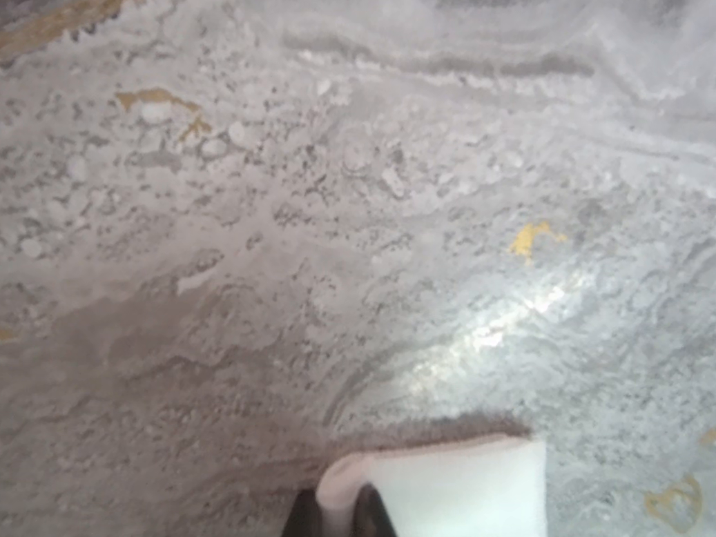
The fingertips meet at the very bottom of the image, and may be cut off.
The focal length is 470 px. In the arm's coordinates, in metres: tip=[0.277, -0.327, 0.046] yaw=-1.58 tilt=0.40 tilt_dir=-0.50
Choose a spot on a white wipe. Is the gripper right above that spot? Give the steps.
White wipe: pixel (462, 493)
Spot straight below the gripper: (335, 495)
Offset right in the image ~ 0.026 m
Offset up in the image ~ 0.001 m
Image right, in the arm's axes = (cos(yaw), sin(yaw)) = (cos(-1.58), sin(-1.58)) = (-0.009, -1.000)
Image up, in the arm's axes = (-sin(yaw), cos(yaw)) = (1.000, -0.009)
Move = offset right * image right + offset up * image up = 0.026 * (-0.009, -1.000) + 0.001 * (1.000, -0.009) = (0.001, -0.026) m
New position = tip + move = (0.277, -0.327) + (0.001, -0.026) = (0.278, -0.353) m
Length of the move = sqrt(0.001**2 + (-0.026)**2) = 0.026 m
Lined up (within 0.02 m)? 0.026 >= 0.02, so no
